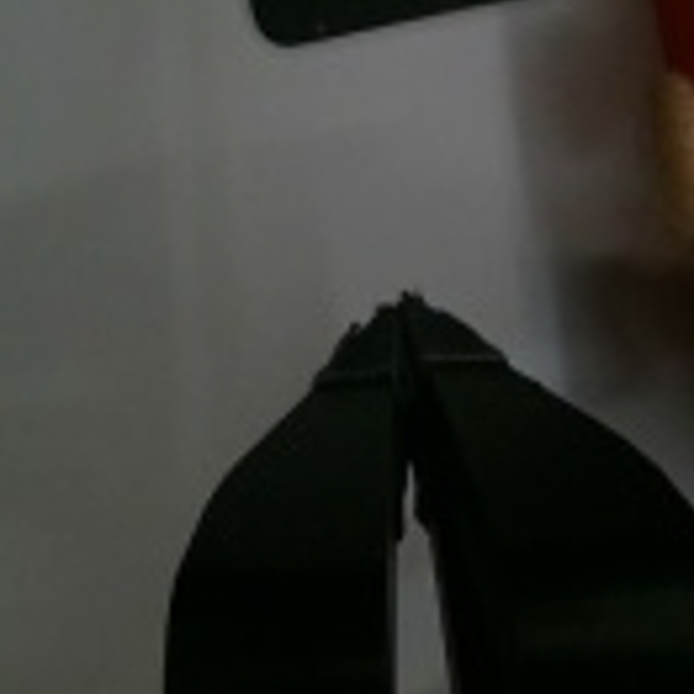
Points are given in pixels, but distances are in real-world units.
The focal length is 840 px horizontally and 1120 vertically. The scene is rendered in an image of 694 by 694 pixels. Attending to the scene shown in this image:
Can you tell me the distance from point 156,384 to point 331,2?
85mm

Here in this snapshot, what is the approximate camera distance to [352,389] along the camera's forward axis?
0.108m

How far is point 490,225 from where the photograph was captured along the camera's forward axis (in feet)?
0.660

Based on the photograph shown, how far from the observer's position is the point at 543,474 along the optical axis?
0.088 m

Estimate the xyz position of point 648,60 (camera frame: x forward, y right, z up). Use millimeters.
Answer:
(200, 75, 53)

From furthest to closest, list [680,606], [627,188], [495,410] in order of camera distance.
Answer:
[627,188] → [495,410] → [680,606]

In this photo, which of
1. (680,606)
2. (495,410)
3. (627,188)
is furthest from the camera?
(627,188)

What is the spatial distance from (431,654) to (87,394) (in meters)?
0.095

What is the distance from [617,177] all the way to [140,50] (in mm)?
123

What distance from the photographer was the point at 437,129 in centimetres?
20.4

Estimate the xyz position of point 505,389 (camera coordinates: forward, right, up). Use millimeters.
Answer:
(106, 20, -4)

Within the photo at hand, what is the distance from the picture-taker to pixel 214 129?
210 millimetres

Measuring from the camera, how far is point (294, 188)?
0.207 meters

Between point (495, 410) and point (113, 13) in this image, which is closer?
point (495, 410)

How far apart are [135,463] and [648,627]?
0.504 ft

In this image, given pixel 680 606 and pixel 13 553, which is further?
pixel 13 553

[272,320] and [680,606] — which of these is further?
[272,320]

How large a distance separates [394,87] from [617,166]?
57 mm

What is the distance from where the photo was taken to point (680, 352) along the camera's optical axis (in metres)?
0.194

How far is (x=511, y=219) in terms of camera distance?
0.658 ft

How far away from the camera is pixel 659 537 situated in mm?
77

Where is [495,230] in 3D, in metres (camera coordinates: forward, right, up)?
(0.201, 0.036, 0.021)

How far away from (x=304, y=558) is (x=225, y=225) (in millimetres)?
137
